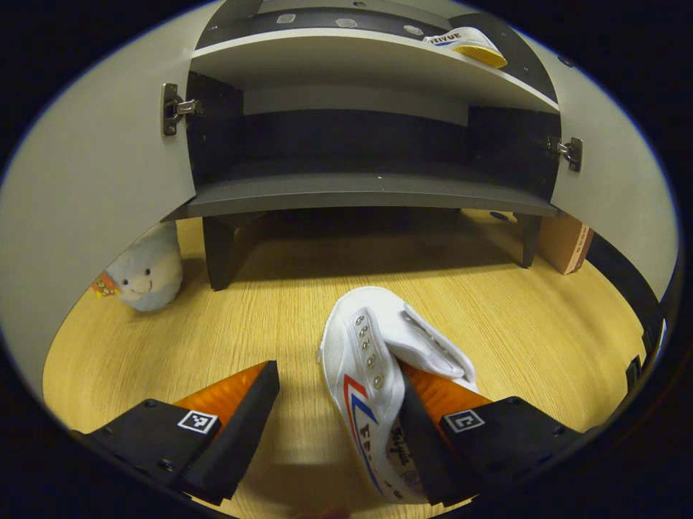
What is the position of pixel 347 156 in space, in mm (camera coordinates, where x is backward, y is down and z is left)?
(-366, -206, -4)

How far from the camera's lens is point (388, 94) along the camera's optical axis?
33.9 centimetres

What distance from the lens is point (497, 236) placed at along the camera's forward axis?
38.9 centimetres

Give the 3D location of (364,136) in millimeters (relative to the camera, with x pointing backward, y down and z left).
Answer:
(-389, -271, -38)

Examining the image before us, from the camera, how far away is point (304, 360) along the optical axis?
0.175 meters

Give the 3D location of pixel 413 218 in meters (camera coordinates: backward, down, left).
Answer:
(-0.416, -0.087, -0.128)

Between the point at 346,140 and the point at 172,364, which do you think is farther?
the point at 346,140

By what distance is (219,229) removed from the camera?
21.4cm

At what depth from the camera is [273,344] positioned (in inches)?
7.32

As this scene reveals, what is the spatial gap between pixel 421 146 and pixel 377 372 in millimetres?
476

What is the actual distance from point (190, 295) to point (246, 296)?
73 millimetres

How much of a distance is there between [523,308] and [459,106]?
48.0cm

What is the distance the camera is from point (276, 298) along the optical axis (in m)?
0.235

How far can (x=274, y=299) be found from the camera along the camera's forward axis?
233mm

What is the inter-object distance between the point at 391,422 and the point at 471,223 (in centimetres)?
44.3

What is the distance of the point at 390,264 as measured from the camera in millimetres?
296

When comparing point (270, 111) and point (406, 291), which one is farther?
point (270, 111)

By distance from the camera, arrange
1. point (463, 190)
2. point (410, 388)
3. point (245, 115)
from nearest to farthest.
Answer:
point (410, 388)
point (463, 190)
point (245, 115)

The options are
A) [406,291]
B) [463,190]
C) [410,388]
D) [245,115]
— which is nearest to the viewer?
[410,388]

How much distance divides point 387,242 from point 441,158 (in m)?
0.285

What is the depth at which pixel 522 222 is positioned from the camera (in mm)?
278

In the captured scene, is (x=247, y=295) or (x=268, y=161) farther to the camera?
(x=268, y=161)

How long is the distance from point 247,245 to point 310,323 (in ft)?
0.597
